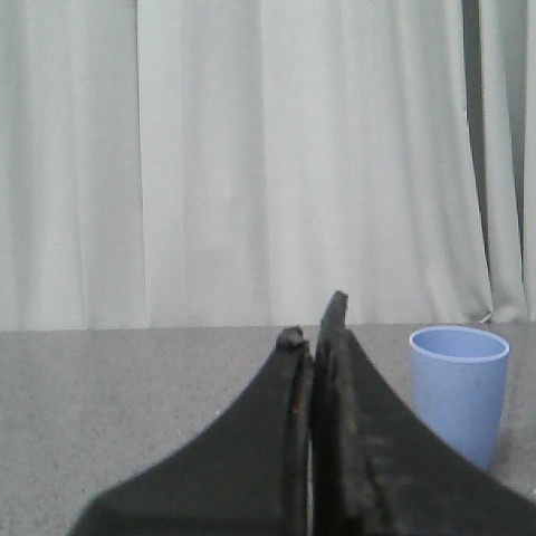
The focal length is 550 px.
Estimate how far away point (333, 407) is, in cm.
9.1
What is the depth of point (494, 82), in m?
0.780
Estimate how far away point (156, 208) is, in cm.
79.0
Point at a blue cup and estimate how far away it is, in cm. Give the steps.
Position in the image: (459, 360)
Endpoints: (414, 390), (502, 401)
Apparent size = √((502 − 414)² + (401 − 390)²) = 89 px
True size ≈ 6.7 cm
Distance = focal length × true size / apparent size = 550 × 6.7 / 89 = 41.4 cm
